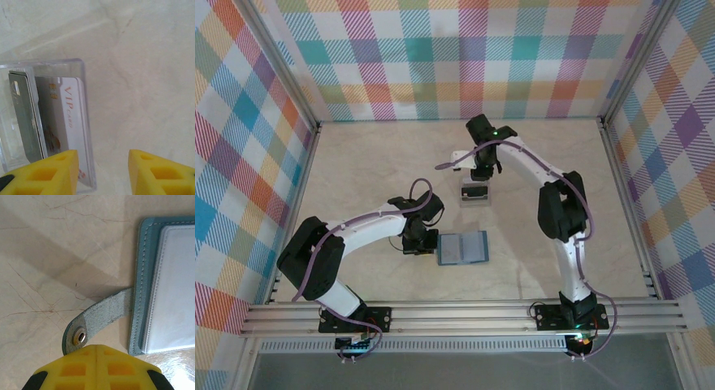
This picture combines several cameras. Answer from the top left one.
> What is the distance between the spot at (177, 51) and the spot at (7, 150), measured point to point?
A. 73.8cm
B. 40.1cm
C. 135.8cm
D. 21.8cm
D
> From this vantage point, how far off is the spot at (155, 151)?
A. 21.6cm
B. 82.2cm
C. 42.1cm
A
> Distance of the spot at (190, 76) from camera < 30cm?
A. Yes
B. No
A
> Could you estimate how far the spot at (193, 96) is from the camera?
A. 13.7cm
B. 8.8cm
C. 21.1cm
C
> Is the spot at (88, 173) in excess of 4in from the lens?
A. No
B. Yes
B
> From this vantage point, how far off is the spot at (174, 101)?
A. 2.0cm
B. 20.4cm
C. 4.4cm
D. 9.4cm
B
